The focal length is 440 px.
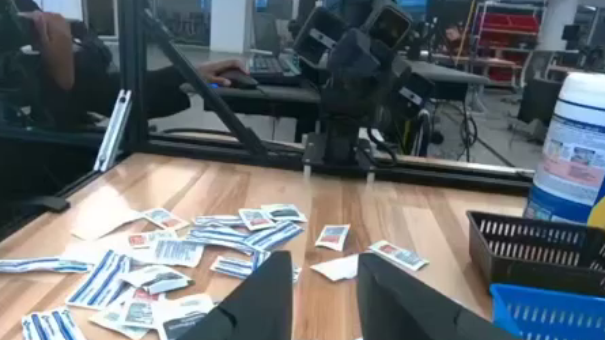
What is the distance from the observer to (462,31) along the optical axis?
4.044m

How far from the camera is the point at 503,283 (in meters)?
0.433

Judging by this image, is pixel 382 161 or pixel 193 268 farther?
pixel 382 161

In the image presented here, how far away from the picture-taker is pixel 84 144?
30.18 inches

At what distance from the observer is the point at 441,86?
1189 mm

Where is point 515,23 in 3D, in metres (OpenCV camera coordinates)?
(1.900, -1.298, 4.056)

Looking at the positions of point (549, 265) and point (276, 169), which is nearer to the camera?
point (549, 265)

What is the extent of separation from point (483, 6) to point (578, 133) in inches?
155.94

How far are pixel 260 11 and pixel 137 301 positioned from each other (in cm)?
375.6

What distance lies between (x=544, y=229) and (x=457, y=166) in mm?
307

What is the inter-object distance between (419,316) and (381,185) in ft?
2.197

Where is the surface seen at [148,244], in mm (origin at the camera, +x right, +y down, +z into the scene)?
(-167, 80, 469)

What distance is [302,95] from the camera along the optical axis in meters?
1.126

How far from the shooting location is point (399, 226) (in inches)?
23.15

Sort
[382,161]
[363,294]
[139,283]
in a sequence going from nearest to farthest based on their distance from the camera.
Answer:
[363,294]
[139,283]
[382,161]

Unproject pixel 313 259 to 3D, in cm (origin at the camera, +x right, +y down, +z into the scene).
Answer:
(1.2, 9.8, 48.3)

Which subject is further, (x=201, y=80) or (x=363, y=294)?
(x=201, y=80)

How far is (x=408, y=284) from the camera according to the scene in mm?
85

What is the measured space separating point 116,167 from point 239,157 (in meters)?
0.202

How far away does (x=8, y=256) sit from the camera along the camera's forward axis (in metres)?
0.416

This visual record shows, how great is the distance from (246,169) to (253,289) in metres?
0.668

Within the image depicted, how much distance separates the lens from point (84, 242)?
45.7 centimetres

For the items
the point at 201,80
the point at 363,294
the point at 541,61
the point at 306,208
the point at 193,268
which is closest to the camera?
the point at 363,294
